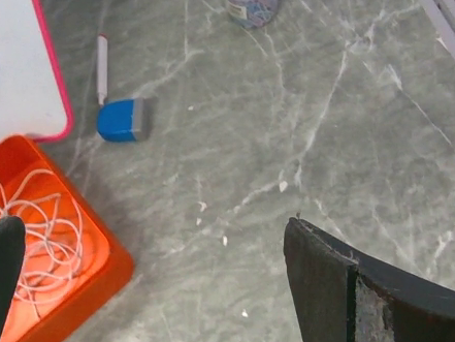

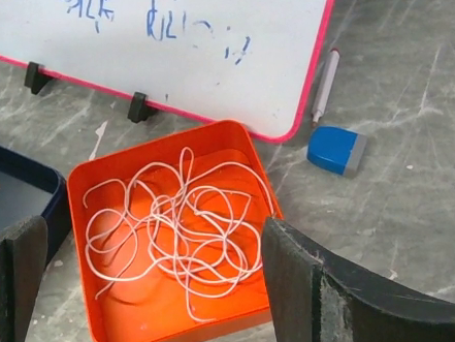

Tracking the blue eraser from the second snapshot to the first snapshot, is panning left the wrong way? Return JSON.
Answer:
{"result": "no"}
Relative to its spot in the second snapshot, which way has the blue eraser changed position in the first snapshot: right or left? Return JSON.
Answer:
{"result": "left"}
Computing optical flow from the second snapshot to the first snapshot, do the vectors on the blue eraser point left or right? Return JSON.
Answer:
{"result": "left"}
